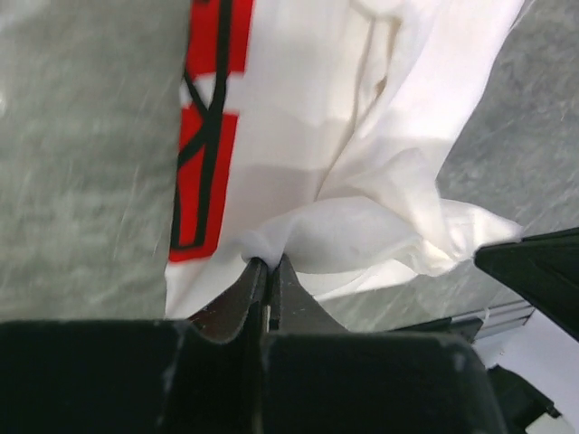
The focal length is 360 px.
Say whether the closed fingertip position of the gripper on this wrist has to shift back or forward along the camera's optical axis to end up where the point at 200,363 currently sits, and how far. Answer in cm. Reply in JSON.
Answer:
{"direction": "back", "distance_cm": 10.5}

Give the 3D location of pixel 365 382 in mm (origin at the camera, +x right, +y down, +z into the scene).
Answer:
(7, 14, 30)

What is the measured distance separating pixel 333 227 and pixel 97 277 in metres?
0.15

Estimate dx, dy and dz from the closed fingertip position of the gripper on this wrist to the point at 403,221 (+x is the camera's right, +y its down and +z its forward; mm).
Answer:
(72, -16, 52)

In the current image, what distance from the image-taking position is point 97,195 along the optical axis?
0.19m

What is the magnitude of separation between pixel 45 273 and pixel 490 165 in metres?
0.38

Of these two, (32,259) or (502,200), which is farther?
(502,200)

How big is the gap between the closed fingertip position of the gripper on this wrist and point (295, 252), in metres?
0.01

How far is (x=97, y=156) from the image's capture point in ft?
0.60

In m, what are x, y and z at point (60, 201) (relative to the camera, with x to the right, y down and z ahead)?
(-0.121, -0.010, 0.187)

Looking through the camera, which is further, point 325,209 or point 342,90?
point 342,90

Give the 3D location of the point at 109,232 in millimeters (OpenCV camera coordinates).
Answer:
(-106, 8, 208)

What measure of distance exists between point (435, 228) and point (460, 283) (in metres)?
0.29

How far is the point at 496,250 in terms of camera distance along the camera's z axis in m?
0.21

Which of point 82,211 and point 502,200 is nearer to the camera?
point 82,211

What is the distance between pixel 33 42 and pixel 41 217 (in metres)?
0.09

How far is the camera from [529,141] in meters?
0.36

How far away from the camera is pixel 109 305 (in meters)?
0.23

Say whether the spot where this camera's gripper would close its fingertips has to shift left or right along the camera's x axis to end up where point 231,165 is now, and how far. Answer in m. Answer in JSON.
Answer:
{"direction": "left", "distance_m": 0.030}

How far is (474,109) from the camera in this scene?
298 millimetres

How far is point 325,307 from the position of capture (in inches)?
13.63

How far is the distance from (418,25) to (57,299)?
275 mm

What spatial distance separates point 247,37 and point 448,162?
0.707 feet

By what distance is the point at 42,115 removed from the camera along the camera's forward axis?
0.16 meters

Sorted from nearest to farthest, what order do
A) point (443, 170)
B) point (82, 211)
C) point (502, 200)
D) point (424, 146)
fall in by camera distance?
point (82, 211) < point (424, 146) < point (443, 170) < point (502, 200)

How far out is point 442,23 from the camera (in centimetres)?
22.6

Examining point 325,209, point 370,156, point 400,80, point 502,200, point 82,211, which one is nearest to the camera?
point 325,209
